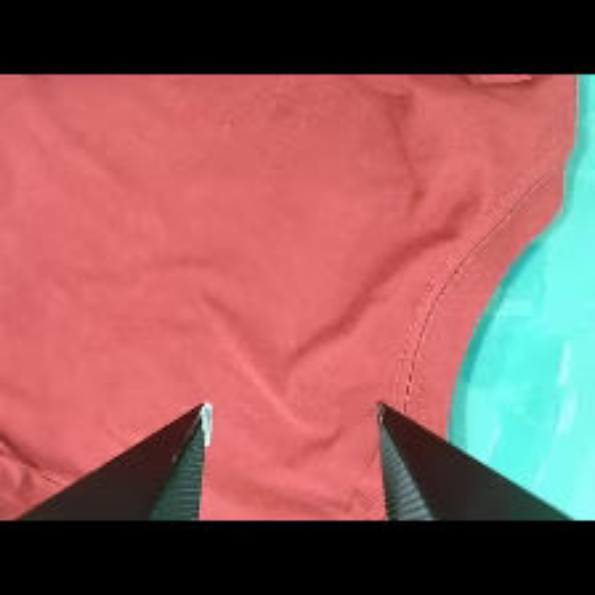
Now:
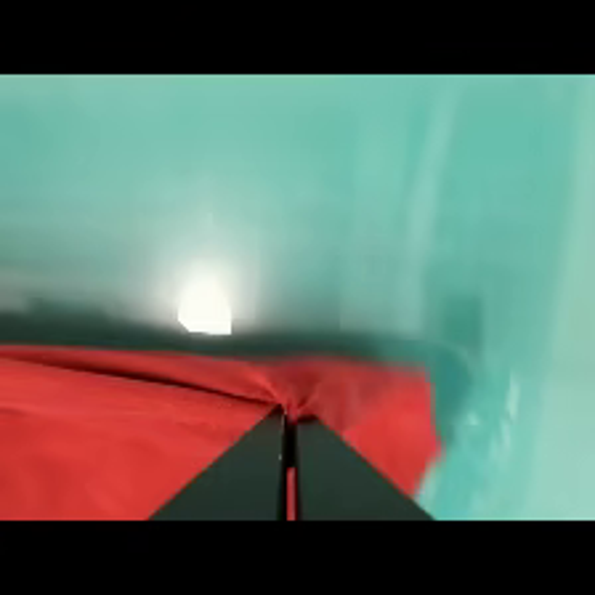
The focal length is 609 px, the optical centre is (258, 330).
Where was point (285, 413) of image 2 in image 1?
on the gripper
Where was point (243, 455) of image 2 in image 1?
on the gripper
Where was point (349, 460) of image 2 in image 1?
on the gripper
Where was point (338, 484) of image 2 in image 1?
on the gripper
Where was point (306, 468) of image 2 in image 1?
on the gripper
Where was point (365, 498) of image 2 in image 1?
on the gripper
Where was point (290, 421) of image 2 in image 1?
on the gripper
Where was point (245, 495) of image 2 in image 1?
on the gripper
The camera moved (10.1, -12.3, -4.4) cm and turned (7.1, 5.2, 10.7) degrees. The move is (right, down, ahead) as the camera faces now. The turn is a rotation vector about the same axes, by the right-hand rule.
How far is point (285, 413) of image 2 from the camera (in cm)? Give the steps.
Same point in image 1: it moves with the camera, so can't triangulate
Depth by eye ≈ 16.0 cm
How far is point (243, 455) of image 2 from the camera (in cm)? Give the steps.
Same point in image 1: it moves with the camera, so can't triangulate
Depth by eye ≈ 13.1 cm
